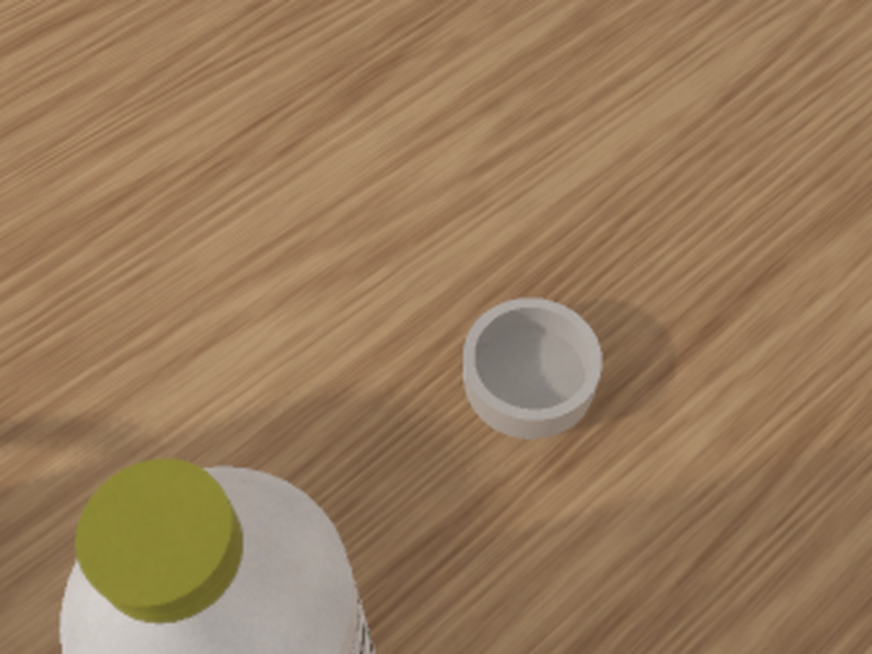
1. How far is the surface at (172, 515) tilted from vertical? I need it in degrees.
about 90°
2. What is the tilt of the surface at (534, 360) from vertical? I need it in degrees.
about 90°
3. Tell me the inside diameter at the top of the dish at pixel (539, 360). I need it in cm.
about 4.4 cm
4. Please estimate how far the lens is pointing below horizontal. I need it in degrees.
about 60°
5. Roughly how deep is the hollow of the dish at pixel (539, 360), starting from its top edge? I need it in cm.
about 1.5 cm
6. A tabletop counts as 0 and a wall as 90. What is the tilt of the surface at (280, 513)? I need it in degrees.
about 57°
